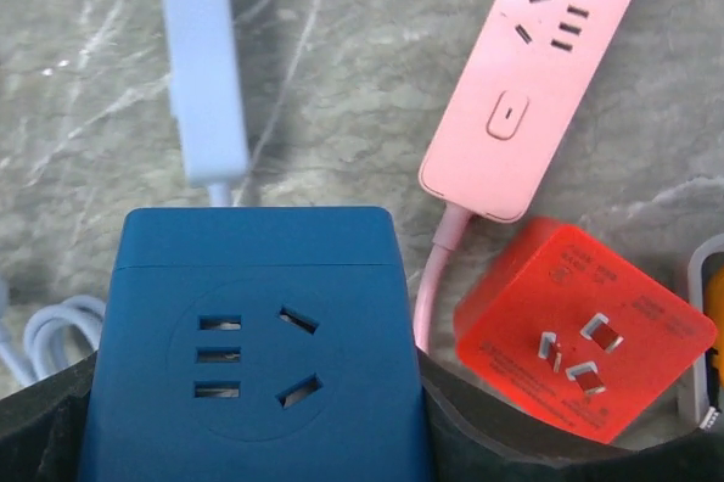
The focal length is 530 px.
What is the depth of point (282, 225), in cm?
11.0
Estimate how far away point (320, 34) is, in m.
0.243
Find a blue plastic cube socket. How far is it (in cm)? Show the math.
Location: (257, 425)
Opposite edges: (97, 373), (418, 370)
Size in pixels = √((418 - 97)² + (373 - 370)²) = 321 px
Real size ≈ 5.7 cm
Distance = focal length × real size / size in pixels = 530 × 5.7 / 321 = 9.4 cm
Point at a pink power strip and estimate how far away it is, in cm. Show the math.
Location: (555, 17)
Opposite edges: (471, 54), (577, 106)
Size in pixels = √((577 - 471)² + (106 - 54)²) = 118 px
Real size ≈ 4.4 cm
Distance = focal length × real size / size in pixels = 530 × 4.4 / 118 = 19.8 cm
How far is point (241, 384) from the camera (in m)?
0.092
